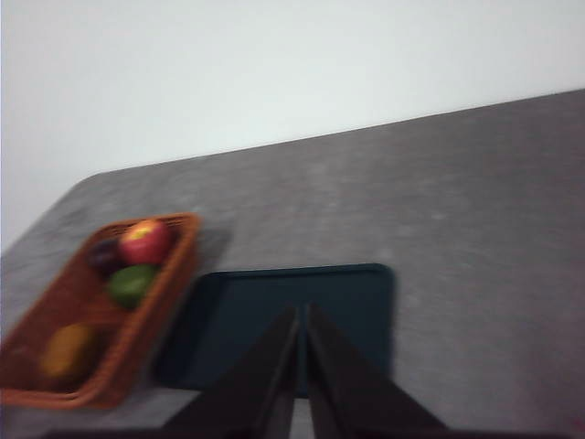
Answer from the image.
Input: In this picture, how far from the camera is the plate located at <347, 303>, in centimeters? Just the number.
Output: 45.4
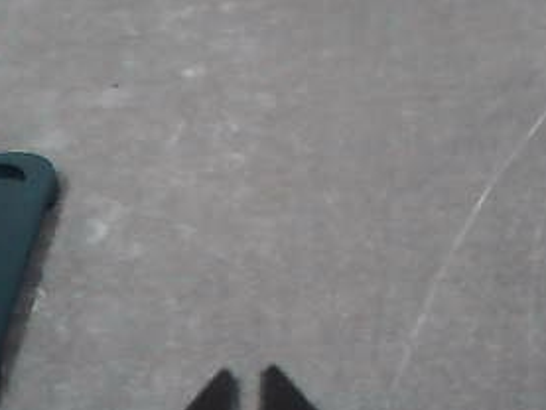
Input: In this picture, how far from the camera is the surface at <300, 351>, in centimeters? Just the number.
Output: 29.1
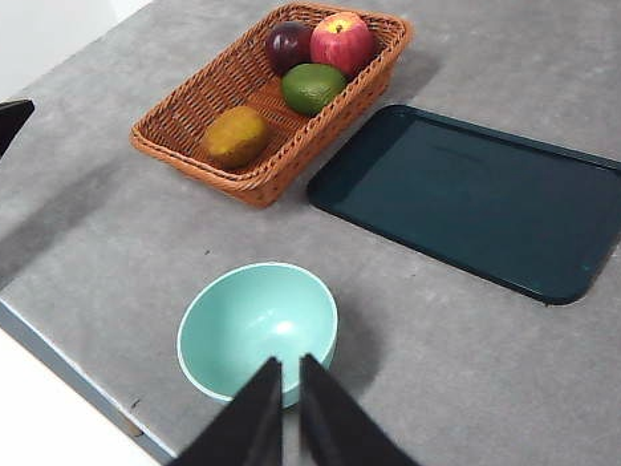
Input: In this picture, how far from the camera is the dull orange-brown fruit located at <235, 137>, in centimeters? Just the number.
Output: 59.6
